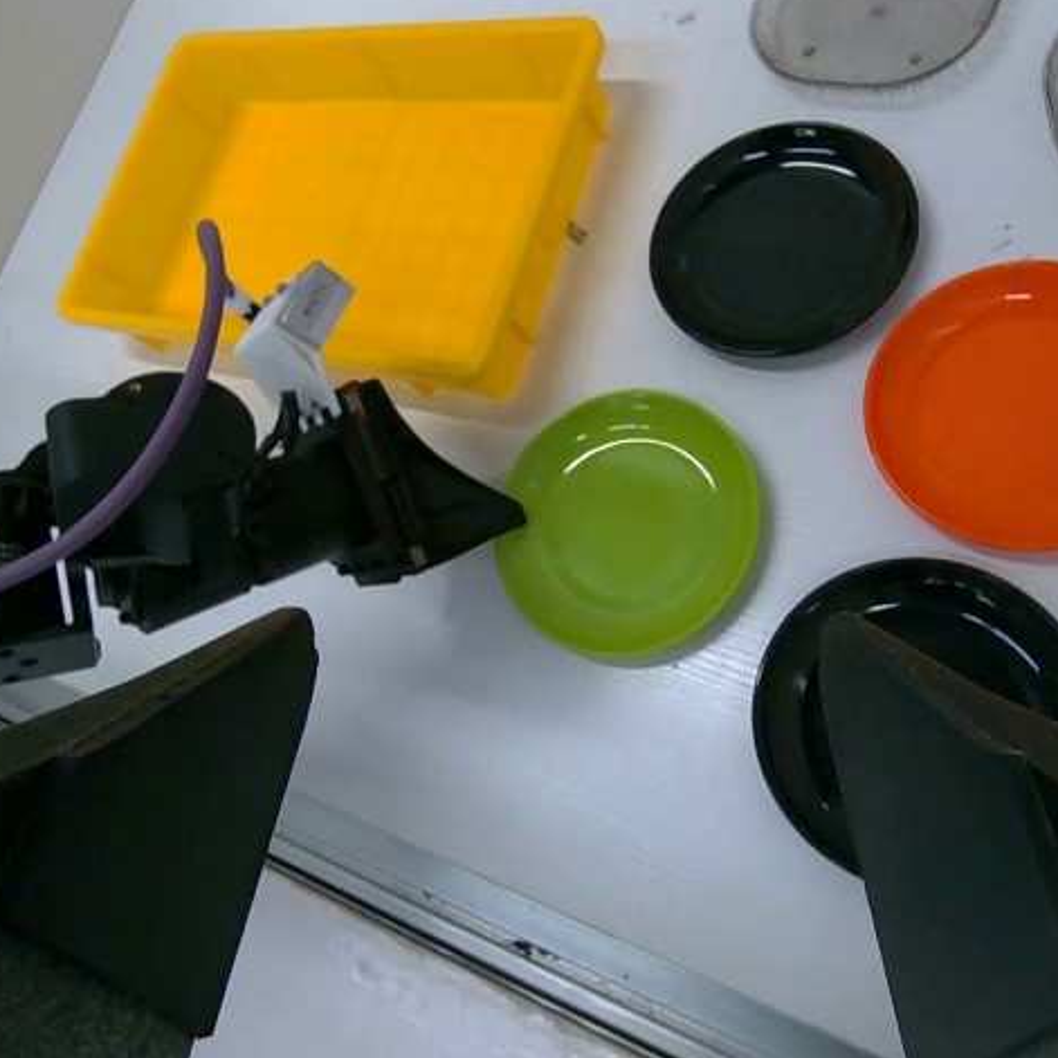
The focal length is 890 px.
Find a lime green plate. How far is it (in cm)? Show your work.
Position in the image: (630, 520)
Edges: (612, 659), (650, 390)
Span in pixels = √((650 - 612)² + (659 - 390)²) = 272 px
Actual span ≈ 15.0 cm
Depth = focal length · actual span / span in pixels = 890 · 15.0 / 272 = 49.1 cm
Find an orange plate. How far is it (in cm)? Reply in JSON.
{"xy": [1036, 403], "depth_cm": 43.4}
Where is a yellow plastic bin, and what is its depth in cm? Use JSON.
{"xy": [578, 120], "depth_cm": 52.7}
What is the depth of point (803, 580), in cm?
45.1
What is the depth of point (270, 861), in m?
0.507
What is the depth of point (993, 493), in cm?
42.8
